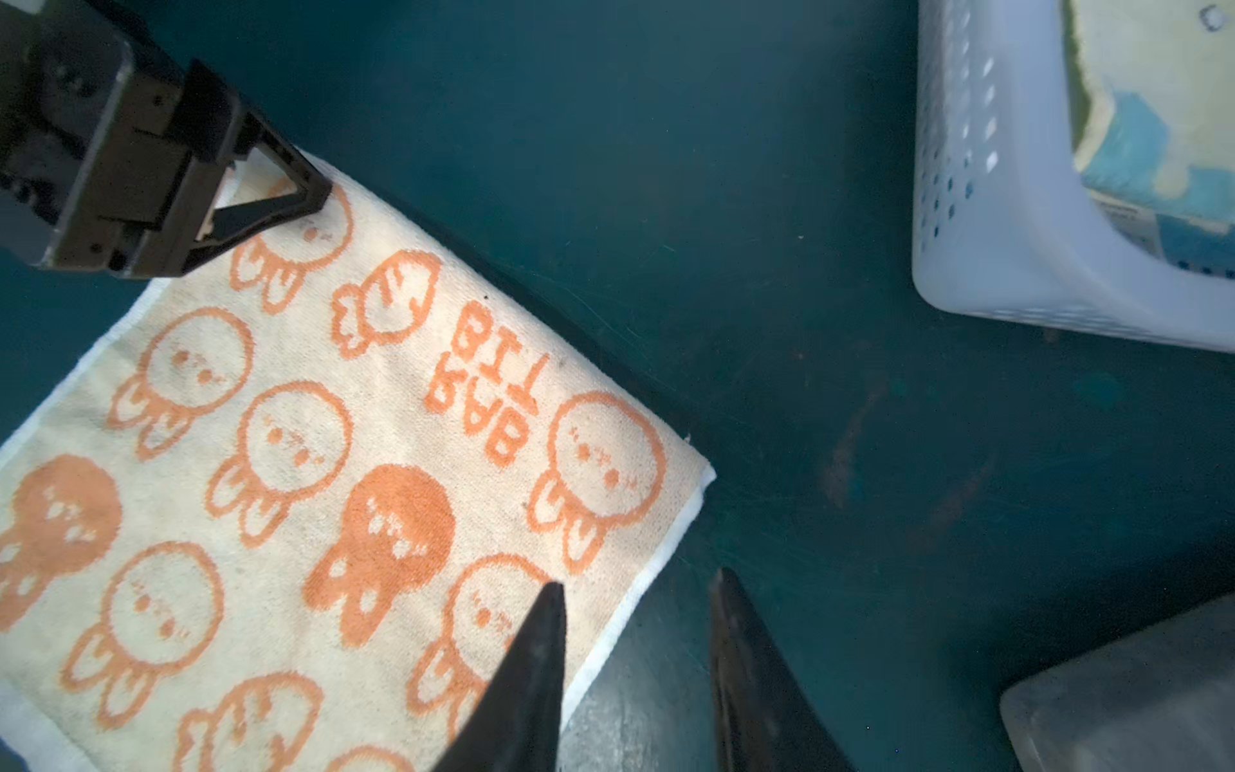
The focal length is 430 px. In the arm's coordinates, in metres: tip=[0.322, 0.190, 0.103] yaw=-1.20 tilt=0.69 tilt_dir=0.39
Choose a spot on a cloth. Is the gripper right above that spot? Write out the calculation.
Cloth: pixel (311, 475)
Spot straight below the gripper: (619, 539)
Offset right in the image ≈ -0.133 m
Offset up in the image ≈ 0.024 m
Image right, in the arm's axes = (cos(yaw), sin(yaw)) = (cos(-1.20), sin(-1.20)) = (0.362, -0.932)
Image up, in the arm's axes = (-sin(yaw), cos(yaw)) = (0.932, 0.362)
Move = offset right * image right + offset up * image up = -0.133 * (0.362, -0.932) + 0.024 * (0.932, 0.362) = (-0.026, 0.133) m
Target = tip + move = (0.322, 0.190) + (-0.026, 0.133) = (0.296, 0.323) m
Length of the move = sqrt((-0.026)^2 + 0.133^2) = 0.136 m
Lined up (within 0.02 m)? 0.136 >= 0.02, so no
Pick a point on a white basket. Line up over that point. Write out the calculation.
White basket: pixel (988, 44)
Spot straight below the gripper: (619, 539)
Offset right in the image ≈ 0.093 m
Offset up in the image ≈ 0.120 m
Image right, in the arm's axes = (cos(yaw), sin(yaw)) = (cos(-1.20), sin(-1.20)) = (0.362, -0.932)
Image up, in the arm's axes = (-sin(yaw), cos(yaw)) = (0.932, 0.362)
Move = offset right * image right + offset up * image up = 0.093 * (0.362, -0.932) + 0.120 * (0.932, 0.362) = (0.146, -0.043) m
Target = tip + move = (0.322, 0.190) + (0.146, -0.043) = (0.468, 0.147) m
Length of the move = sqrt(0.146^2 + (-0.043)^2) = 0.152 m
Lined up already (within 0.02 m)? 0.152 >= 0.02, so no
